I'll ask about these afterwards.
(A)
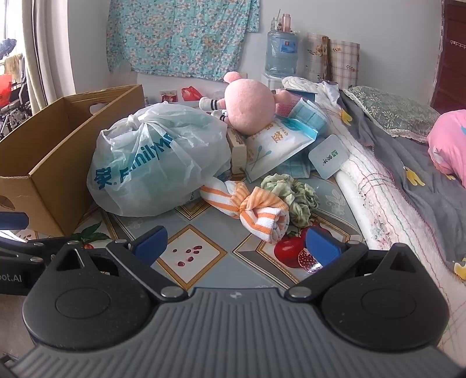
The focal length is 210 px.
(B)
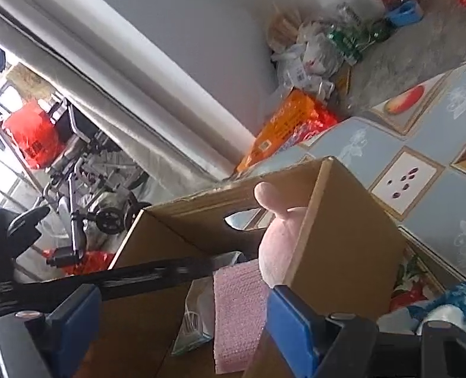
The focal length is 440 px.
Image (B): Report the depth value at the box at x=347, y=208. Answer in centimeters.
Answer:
Roughly 32.3 centimeters
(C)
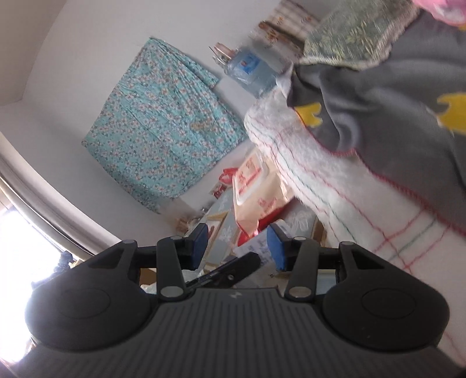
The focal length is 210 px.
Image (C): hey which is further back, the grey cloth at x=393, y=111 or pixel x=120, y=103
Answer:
Pixel x=120, y=103
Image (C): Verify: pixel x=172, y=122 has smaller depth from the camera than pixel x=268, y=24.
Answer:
No
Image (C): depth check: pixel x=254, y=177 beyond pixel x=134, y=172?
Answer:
No
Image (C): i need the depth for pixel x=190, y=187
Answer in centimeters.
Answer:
Roughly 207.0 centimeters
